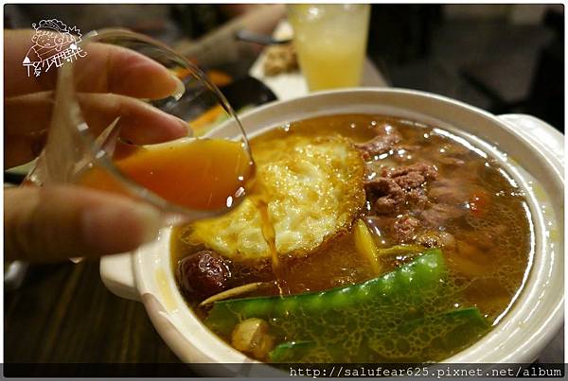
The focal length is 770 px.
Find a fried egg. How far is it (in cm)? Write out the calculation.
Pixel: (290, 199)
Endpoints: (210, 249), (360, 156)
Size in the image = sqrt((360 - 210)**2 + (249 - 156)**2) = 176 px
True size ~ 8.0 cm
Distance from the camera = focal length * true size / size in the image = 770 * 8.0 / 176 = 35.0 cm
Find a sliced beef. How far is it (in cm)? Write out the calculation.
Pixel: (400, 188)
Endpoints: (372, 200), (436, 172)
Size in the image = sqrt((436 - 372)**2 + (200 - 172)**2) = 70 px
True size ~ 3.2 cm
Distance from the camera = focal length * true size / size in the image = 770 * 3.2 / 70 = 35.2 cm
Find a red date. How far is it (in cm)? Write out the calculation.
Pixel: (203, 273)
Endpoints: (176, 277), (229, 269)
Size in the image = sqrt((229 - 176)**2 + (277 - 269)**2) = 54 px
True size ~ 2.3 cm
Distance from the camera = focal length * true size / size in the image = 770 * 2.3 / 54 = 32.8 cm
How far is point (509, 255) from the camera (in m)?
0.323
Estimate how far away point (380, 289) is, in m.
0.313
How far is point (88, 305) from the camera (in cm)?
43.9
